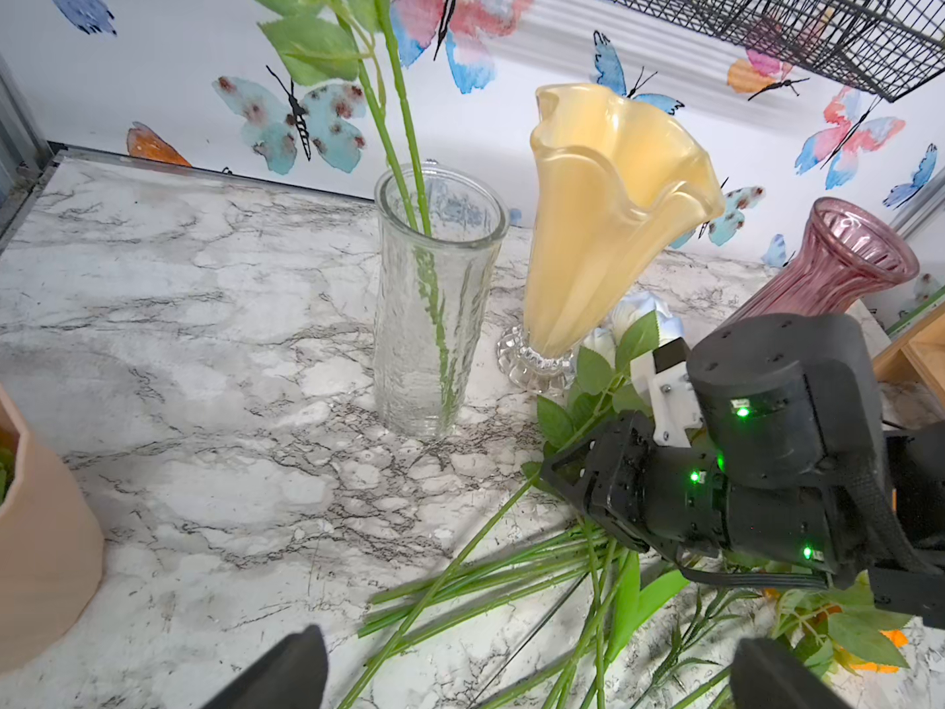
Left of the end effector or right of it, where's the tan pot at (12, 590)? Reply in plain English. My answer: left.
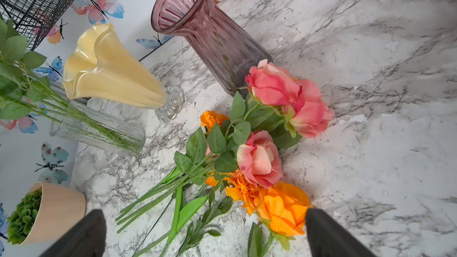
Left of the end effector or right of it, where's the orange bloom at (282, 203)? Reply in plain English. My answer: right.
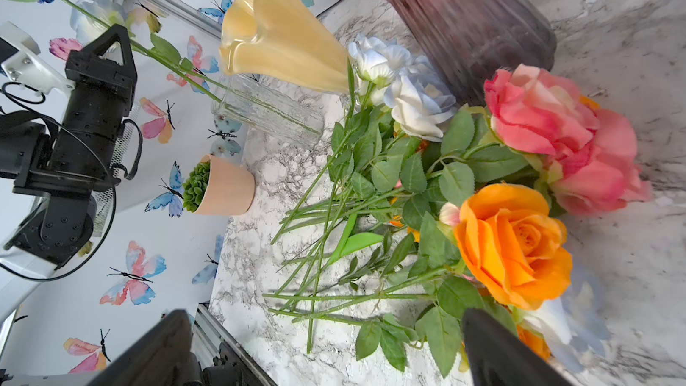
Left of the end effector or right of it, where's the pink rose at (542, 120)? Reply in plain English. My answer: right.
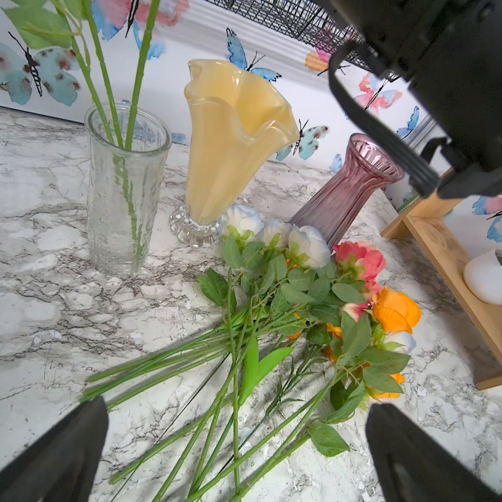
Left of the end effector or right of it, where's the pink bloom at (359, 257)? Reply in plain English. My answer: right.
